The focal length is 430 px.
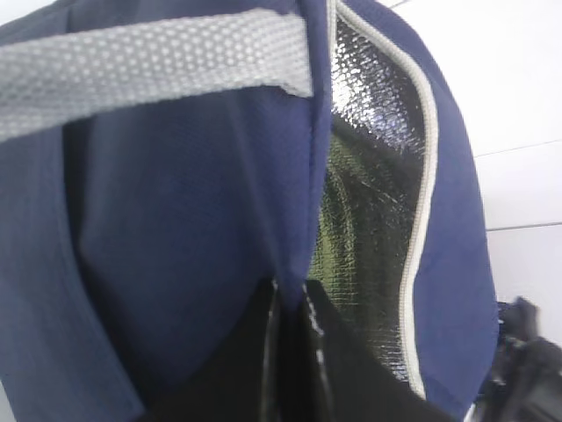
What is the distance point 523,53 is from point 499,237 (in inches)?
19.02

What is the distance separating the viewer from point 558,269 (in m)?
0.95

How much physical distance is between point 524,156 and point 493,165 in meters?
0.06

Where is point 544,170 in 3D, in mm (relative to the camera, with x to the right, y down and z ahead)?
(533, -54, 881)

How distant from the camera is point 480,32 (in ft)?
2.19

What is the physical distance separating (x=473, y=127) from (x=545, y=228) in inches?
12.98

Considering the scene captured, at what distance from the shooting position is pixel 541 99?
74.3 centimetres

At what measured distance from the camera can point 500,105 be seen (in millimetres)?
773

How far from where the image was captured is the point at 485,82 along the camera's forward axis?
29.15 inches

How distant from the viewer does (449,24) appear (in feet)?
2.19

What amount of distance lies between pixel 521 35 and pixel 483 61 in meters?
0.06

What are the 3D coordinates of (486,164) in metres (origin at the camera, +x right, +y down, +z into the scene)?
(0.431, -0.067, 0.911)

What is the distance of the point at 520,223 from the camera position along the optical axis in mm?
1049

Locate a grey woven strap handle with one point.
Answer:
(149, 62)

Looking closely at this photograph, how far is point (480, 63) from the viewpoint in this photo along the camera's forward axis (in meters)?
0.71
